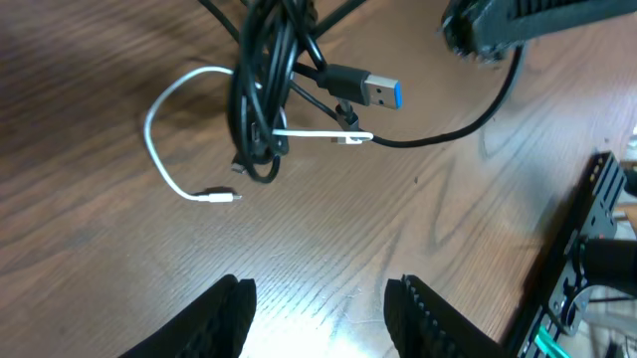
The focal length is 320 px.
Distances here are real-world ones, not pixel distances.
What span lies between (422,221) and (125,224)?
0.273m

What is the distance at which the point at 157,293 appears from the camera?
228 mm

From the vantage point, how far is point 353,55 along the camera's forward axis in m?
0.326

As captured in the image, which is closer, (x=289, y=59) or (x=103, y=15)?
(x=289, y=59)

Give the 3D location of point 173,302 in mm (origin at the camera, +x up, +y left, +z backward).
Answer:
(-89, 106, -232)

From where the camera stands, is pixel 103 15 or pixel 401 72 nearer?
pixel 103 15

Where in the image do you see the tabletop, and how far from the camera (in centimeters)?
(418,239), 34.0 centimeters

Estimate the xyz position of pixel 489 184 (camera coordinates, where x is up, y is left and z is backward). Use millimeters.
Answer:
(-6, -209, -399)

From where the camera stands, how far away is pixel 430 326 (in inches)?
2.58

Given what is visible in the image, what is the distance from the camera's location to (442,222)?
0.357 m

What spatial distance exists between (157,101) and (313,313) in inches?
8.35

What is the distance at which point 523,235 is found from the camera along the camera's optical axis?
16.54 inches

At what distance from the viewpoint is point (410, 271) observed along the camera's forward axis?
33.1 cm

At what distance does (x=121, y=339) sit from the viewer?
0.216m

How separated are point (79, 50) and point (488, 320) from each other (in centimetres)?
47.0

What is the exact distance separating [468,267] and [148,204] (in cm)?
33.4

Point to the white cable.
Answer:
[147,130]

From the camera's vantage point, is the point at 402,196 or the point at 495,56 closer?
the point at 495,56

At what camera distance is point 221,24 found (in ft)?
0.881
